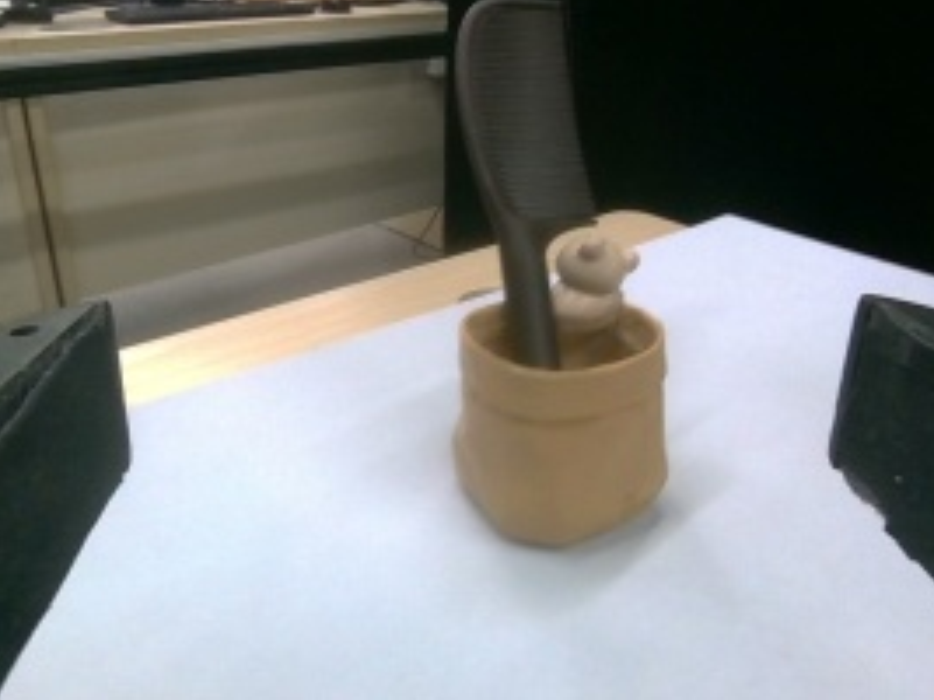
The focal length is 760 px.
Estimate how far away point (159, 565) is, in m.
0.28
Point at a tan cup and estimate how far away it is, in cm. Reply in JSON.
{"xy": [557, 435], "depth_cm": 26.3}
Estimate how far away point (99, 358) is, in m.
0.09
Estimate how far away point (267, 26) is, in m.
1.39
